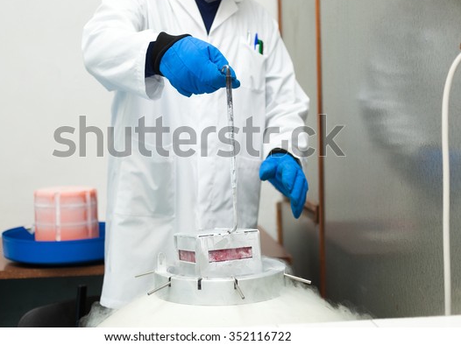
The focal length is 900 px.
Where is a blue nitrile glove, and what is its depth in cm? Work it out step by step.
Location: (193, 66)
Endpoints: (157, 41), (239, 86)
Size in the image = √((239 - 157)² + (86 - 41)²) = 94 px
Real size ≈ 23.5 cm
Distance = focal length × real size / size in the image = 900 × 23.5 / 94 = 225.0 cm
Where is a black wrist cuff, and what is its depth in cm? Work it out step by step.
Location: (163, 47)
Endpoints: (152, 65), (172, 35)
Size in the image = √((172 - 152)² + (65 - 35)²) = 36 px
Real size ≈ 9.2 cm
Distance = focal length × real size / size in the image = 900 × 9.2 / 36 = 230.0 cm
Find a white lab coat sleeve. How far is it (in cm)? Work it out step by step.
Location: (284, 101)
Endpoints: (273, 22), (303, 164)
Size in the image = √((303 - 273)² + (164 - 22)²) = 145 px
Real size ≈ 45.5 cm
Distance = focal length × real size / size in the image = 900 × 45.5 / 145 = 282.4 cm
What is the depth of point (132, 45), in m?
2.38
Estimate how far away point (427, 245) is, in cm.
223.5
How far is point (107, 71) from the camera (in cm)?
246.9
